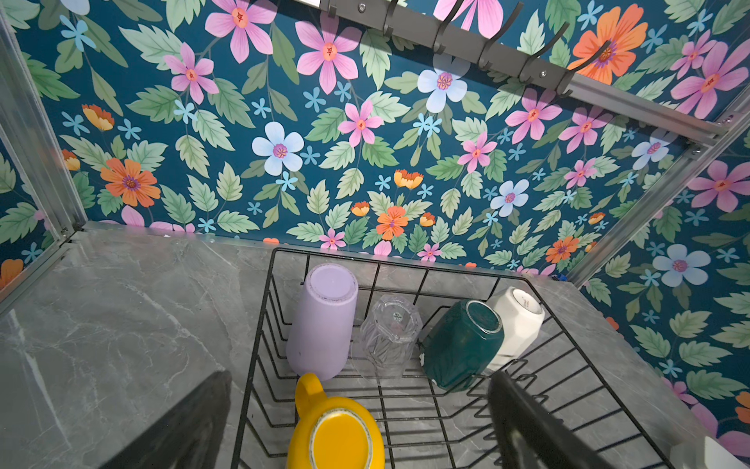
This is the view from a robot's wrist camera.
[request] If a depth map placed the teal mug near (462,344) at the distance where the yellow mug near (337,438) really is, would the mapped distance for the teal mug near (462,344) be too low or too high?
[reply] too low
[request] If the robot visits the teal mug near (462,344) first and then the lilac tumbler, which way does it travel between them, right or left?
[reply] left
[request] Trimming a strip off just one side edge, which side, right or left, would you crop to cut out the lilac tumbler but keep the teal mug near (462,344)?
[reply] left
